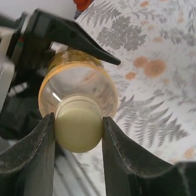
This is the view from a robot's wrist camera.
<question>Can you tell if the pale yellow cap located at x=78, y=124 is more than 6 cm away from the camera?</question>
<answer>Yes</answer>
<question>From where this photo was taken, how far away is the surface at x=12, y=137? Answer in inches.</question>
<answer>Its depth is about 20.2 in.</answer>
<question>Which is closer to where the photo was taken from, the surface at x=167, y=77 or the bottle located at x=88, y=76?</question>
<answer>The nearer one is the bottle located at x=88, y=76.</answer>
